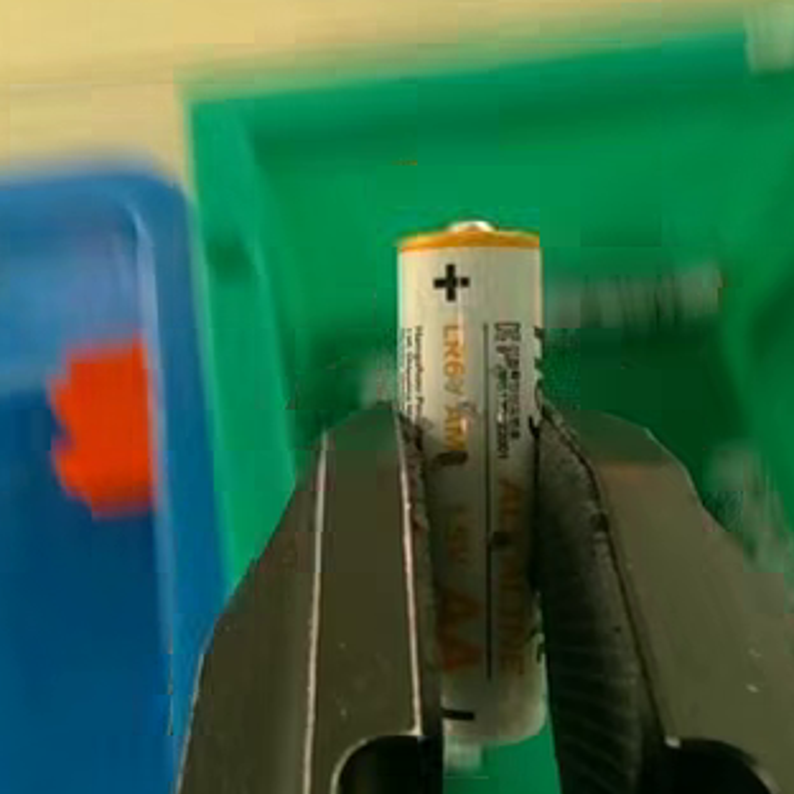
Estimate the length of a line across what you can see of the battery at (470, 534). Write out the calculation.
Real size ≈ 4.7 cm
Endpoints: (468, 222), (472, 746)
Size in pixels = √((472 - 468)² + (746 - 222)²) = 524 px
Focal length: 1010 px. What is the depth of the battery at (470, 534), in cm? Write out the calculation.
Distance = focal length × real size / size in pixels = 1010 × 4.7 / 524 = 9.1 cm
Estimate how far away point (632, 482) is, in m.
0.074
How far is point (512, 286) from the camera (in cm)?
9.0
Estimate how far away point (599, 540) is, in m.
0.069
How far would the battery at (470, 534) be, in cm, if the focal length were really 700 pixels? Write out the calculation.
Distance = focal length × real size / size in pixels = 700 × 4.7 / 524 = 6.3 cm
